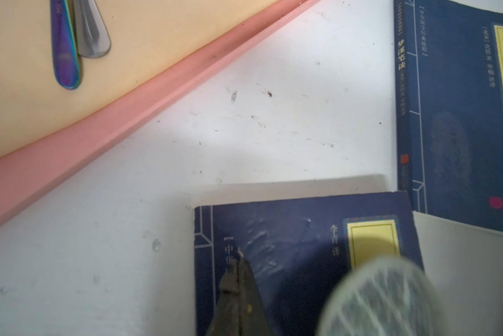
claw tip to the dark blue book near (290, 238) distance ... 0.029 meters
